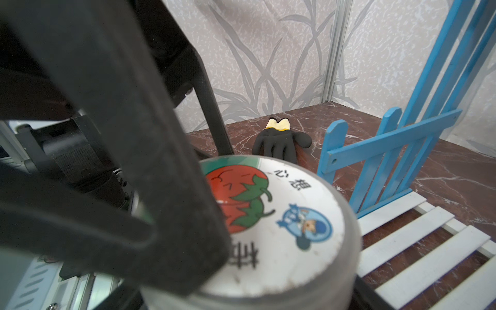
Pointing the fingers straight at the lid calls for a shift of 14 mm right and 42 mm up.
